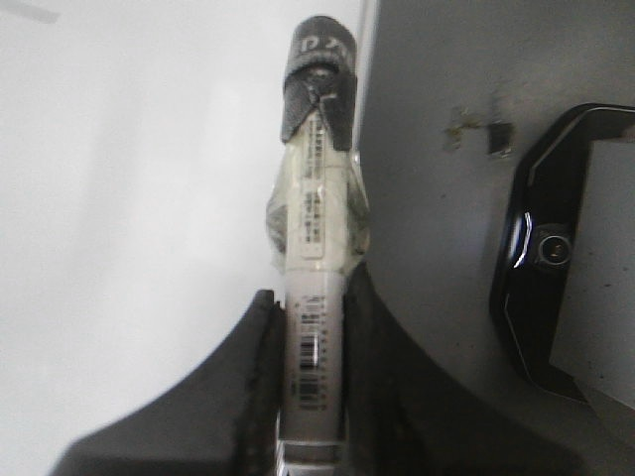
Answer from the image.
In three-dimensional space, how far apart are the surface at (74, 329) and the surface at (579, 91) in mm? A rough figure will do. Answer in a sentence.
The estimated distance from the surface at (579, 91) to the surface at (74, 329) is 1008 mm.
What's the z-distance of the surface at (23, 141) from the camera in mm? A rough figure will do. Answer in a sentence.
Seen from the camera, the surface at (23, 141) lies at a depth of 250 mm.
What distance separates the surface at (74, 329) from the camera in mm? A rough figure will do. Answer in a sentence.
Measured from the camera, the surface at (74, 329) is 285 mm away.
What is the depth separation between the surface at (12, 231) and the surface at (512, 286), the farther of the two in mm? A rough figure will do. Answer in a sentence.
From the camera, the surface at (512, 286) is more distant than the surface at (12, 231) by 663 mm.
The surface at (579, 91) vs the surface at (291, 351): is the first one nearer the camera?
no
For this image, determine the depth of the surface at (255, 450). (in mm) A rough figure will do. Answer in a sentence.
Looking through the camera, the surface at (255, 450) is about 72 mm away.
